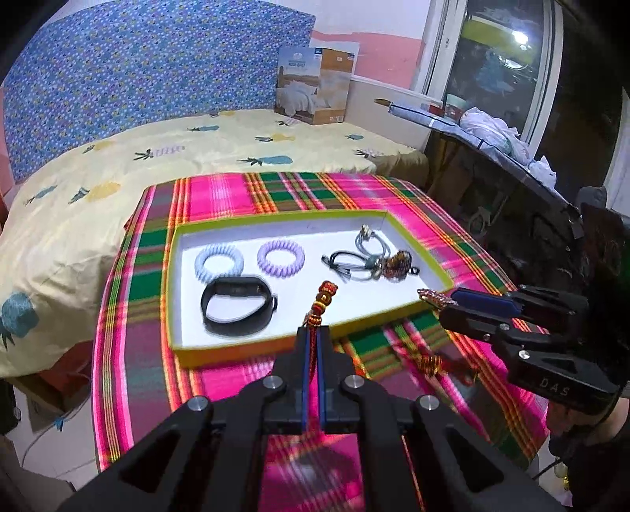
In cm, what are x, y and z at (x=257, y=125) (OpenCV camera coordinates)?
(-28.2, -75.2, 107.3)

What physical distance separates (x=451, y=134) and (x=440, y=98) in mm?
938

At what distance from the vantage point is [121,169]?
1.801 feet

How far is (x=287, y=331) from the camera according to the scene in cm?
20.2

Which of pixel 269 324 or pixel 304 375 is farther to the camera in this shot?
pixel 269 324

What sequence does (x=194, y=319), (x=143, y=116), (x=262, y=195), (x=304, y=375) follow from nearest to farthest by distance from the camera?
1. (x=304, y=375)
2. (x=194, y=319)
3. (x=262, y=195)
4. (x=143, y=116)

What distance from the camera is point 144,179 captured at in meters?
0.509

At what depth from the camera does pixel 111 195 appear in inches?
16.98

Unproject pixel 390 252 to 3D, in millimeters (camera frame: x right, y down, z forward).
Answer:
(103, -23, 307)

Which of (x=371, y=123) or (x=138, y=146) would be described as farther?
(x=371, y=123)

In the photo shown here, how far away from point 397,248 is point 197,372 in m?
0.283

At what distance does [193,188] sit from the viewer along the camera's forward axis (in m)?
0.352

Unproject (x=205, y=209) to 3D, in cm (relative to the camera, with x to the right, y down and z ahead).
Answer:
(-15.3, -8.8, 31.8)

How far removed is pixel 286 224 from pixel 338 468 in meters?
0.255

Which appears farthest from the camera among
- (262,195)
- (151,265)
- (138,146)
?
(138,146)

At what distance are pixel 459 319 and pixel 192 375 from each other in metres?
0.197

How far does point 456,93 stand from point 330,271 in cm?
153.6

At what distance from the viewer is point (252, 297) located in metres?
0.220

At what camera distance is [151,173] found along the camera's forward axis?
0.538 meters

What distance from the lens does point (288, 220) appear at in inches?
11.14

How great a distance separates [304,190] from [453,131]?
479 millimetres

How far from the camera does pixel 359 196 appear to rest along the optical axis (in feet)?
1.400

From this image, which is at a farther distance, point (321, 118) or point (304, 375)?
point (321, 118)
